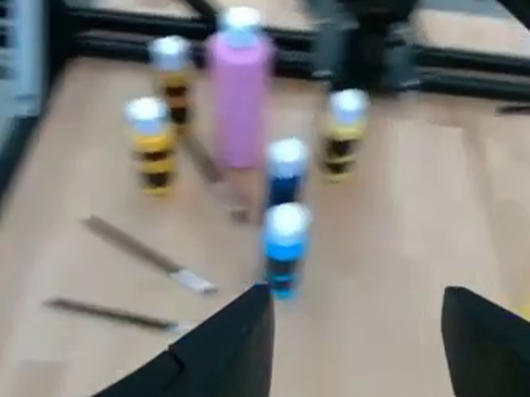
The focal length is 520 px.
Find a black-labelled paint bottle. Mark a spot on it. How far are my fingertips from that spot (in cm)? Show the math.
Where the fingertips would meet: pixel (365, 308), depth: about 10.9 cm
Black-labelled paint bottle: pixel (288, 217), depth: about 38.3 cm
Forward = object depth - fingertip depth = 38.3 - 10.9 = 27.4 cm
Right of the fingertips: about -3.1 cm
Down from the fingertips: about -2.1 cm
Straight-line distance = sqrt(forward^2 + right^2 + down^2) = sqrt(27.4^2 + (-3.1)^2 + (-2.1)^2) = 27.7 cm
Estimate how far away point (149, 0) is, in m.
0.683
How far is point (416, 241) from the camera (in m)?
0.510
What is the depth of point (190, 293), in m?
0.446
